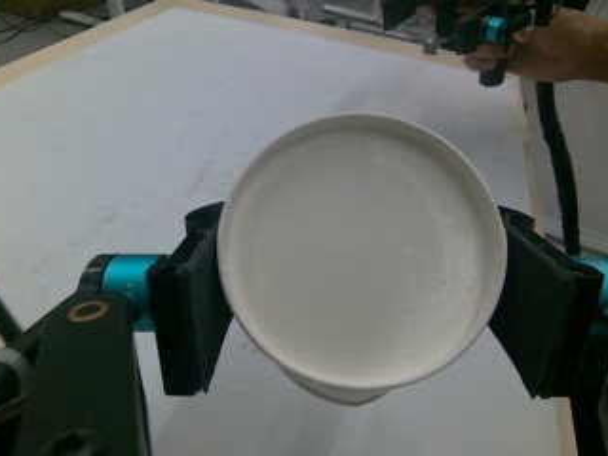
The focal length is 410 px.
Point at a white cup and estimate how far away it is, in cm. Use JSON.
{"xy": [360, 242], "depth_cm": 8.4}
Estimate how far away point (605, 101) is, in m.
2.057
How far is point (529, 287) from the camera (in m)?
0.083
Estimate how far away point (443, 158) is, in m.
0.084
